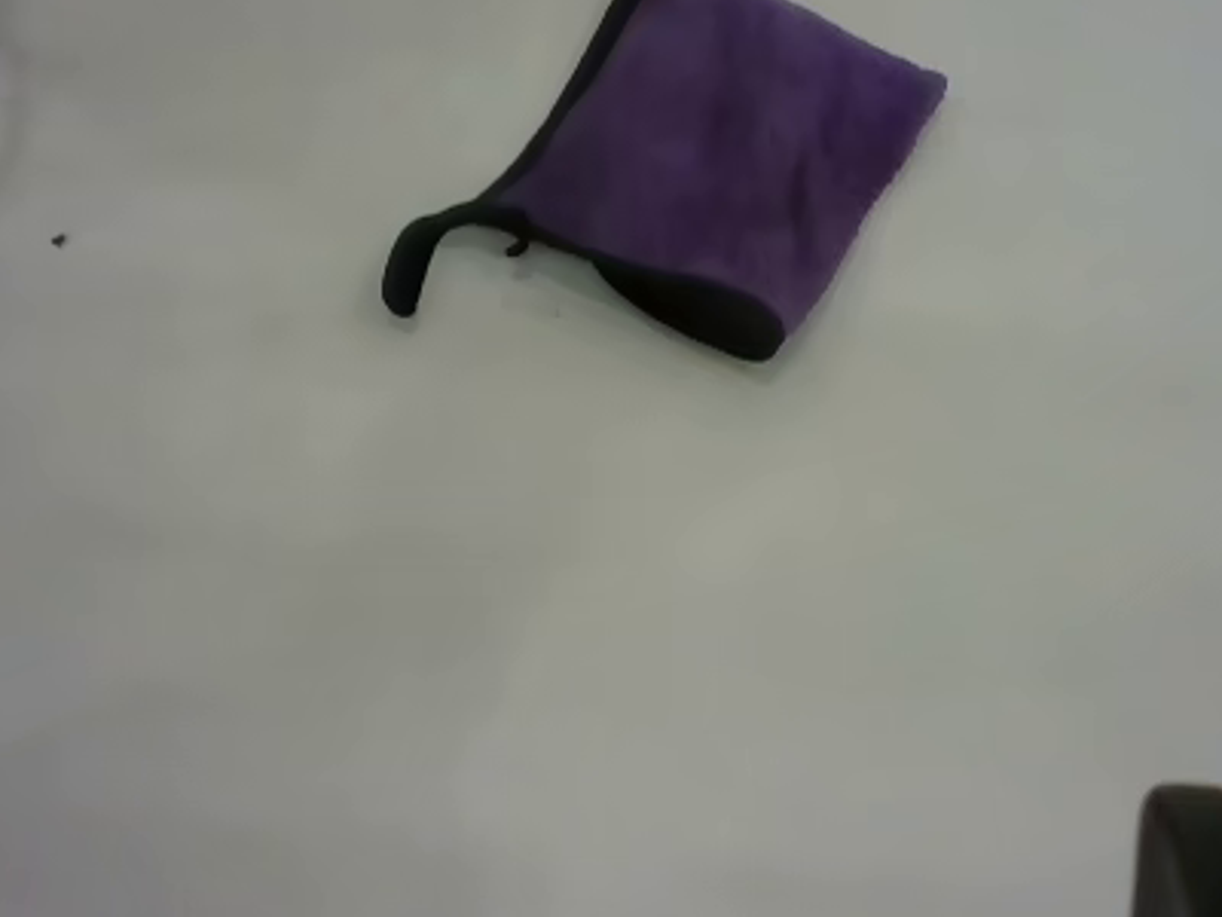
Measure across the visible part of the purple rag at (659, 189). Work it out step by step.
Physical size: about 10.6 cm
Opposite edges: (545, 119), (826, 292)
Size in the image = sqrt((826 - 545)^2 + (292 - 119)^2) = 330 px
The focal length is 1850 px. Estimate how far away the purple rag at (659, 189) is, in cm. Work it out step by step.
Depth = focal length * physical size / size in the image = 1850 * 10.6 / 330 = 59.4 cm
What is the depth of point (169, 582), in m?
0.506
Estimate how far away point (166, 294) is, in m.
0.550
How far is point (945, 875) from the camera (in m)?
0.473
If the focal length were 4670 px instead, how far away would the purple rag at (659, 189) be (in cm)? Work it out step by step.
Depth = focal length * physical size / size in the image = 4670 * 10.6 / 330 = 150.0 cm
